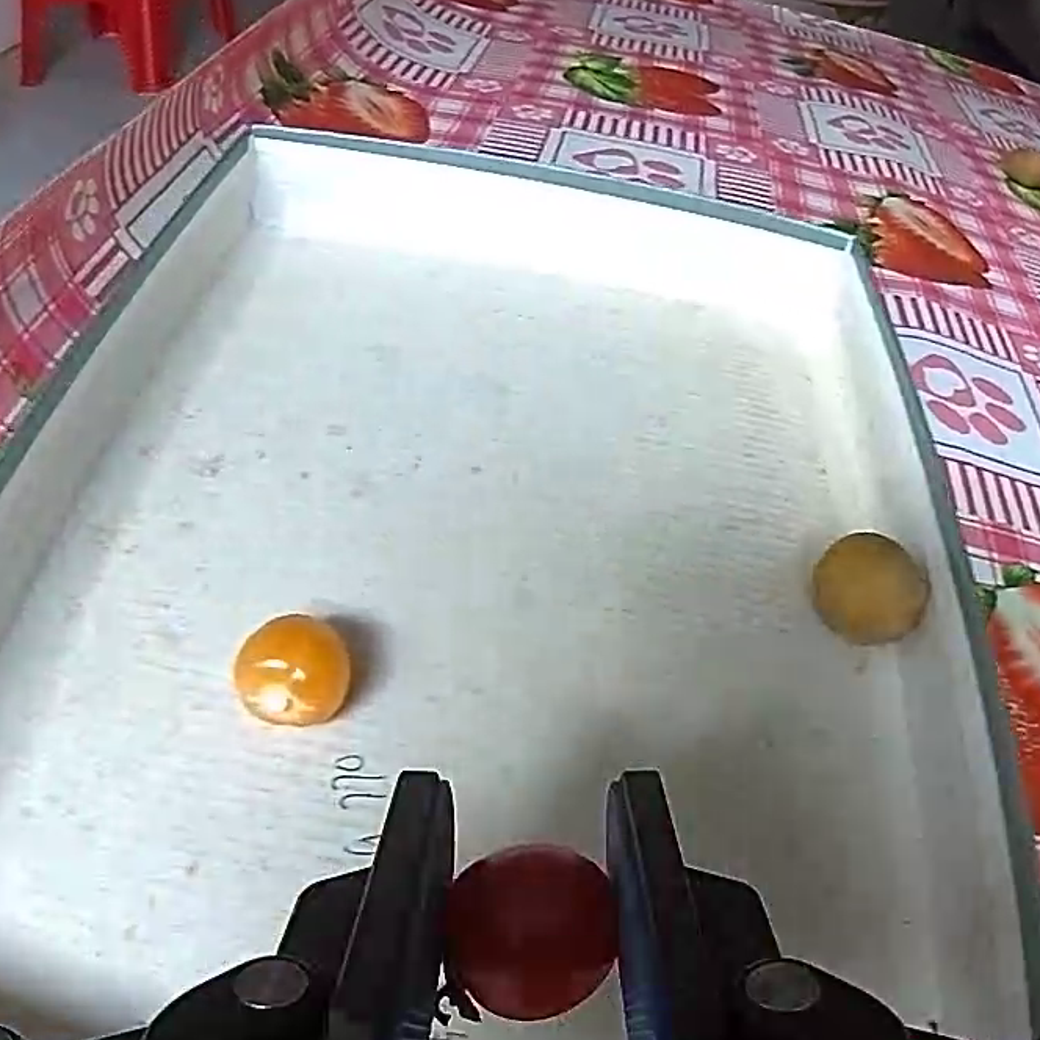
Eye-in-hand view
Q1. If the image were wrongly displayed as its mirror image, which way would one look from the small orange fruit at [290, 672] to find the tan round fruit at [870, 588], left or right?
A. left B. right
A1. A

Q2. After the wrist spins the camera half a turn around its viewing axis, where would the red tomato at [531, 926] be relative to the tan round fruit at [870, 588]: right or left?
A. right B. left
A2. A

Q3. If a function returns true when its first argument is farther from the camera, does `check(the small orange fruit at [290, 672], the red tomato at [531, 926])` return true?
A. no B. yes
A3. B

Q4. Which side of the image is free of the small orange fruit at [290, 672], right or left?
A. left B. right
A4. B

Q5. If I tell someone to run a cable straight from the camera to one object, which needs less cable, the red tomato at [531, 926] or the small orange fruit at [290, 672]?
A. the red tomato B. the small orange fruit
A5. A

